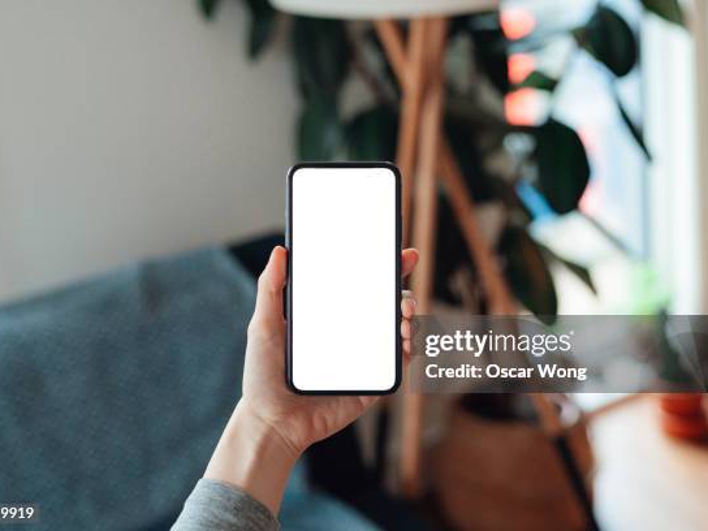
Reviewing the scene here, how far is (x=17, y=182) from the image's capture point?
998 mm

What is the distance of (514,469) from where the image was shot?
1.31 meters

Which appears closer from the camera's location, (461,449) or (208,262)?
(208,262)

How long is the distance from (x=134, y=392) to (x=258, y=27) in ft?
1.89

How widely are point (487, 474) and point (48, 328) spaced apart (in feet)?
2.55

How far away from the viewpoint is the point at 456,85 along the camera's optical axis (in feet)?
4.62

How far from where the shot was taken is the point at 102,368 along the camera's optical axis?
2.90 feet

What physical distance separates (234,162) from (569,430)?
2.18ft

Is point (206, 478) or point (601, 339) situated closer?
point (206, 478)

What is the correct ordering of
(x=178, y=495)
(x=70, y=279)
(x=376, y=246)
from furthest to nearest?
(x=70, y=279), (x=178, y=495), (x=376, y=246)

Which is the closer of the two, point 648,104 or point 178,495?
point 178,495

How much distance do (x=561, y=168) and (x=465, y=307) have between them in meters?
0.46

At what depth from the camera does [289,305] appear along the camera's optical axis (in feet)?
1.47

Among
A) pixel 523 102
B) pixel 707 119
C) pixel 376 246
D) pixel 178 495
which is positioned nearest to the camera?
pixel 376 246

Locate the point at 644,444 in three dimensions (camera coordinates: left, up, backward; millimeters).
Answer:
(-567, -349, -1572)

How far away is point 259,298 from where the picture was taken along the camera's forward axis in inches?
18.4

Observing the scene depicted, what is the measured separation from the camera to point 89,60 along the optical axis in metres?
1.03

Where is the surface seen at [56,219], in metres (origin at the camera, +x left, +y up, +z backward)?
(0.39, 0.06, -1.05)

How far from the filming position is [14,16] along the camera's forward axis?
96cm

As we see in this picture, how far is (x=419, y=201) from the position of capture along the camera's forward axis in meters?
1.14

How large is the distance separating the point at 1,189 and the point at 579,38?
73cm

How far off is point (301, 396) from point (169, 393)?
1.55 feet

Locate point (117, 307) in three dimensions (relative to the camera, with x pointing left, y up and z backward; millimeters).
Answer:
(276, -49, -929)
